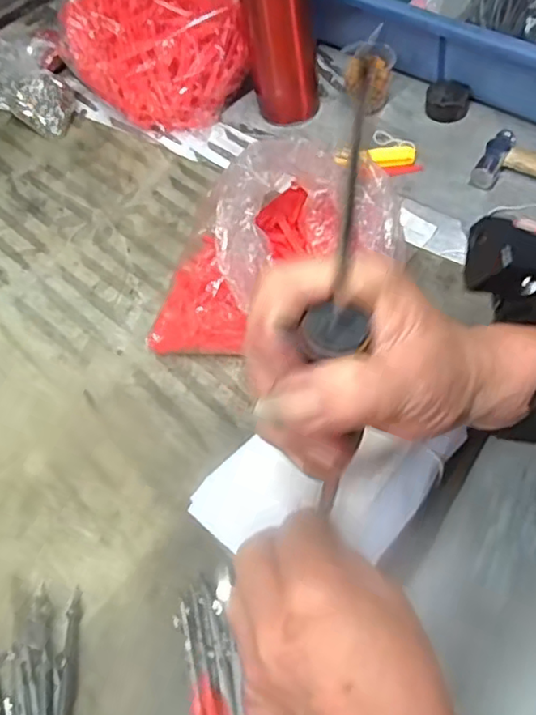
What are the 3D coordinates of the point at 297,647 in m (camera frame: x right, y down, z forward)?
(0.012, 0.104, 0.247)

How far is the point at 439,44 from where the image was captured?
0.496 metres

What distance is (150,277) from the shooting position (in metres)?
0.483

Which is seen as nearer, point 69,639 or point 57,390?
point 69,639

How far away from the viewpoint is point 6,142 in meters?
0.585

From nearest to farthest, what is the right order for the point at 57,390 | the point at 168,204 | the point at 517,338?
the point at 517,338, the point at 57,390, the point at 168,204

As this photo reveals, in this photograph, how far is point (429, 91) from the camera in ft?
1.752

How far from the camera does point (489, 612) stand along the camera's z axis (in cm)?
32.8

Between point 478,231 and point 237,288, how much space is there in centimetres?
15.7

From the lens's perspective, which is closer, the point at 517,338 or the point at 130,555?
the point at 517,338

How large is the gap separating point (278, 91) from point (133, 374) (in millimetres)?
290

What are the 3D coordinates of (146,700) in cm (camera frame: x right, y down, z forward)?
(-5.8, 16.6, 34.2)

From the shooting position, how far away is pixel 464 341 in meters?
0.228

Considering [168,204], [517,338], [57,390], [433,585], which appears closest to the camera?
[517,338]

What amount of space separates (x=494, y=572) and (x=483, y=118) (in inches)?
15.00

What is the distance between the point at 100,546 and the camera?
1.255 feet

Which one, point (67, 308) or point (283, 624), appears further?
point (67, 308)

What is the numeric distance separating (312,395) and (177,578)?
0.711 ft

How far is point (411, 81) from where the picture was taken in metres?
0.556

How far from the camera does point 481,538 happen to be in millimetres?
342

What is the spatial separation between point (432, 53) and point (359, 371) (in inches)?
17.27

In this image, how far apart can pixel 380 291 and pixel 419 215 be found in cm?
29.3

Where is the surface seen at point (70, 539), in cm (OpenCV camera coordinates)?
(-11.2, 10.1, 38.7)
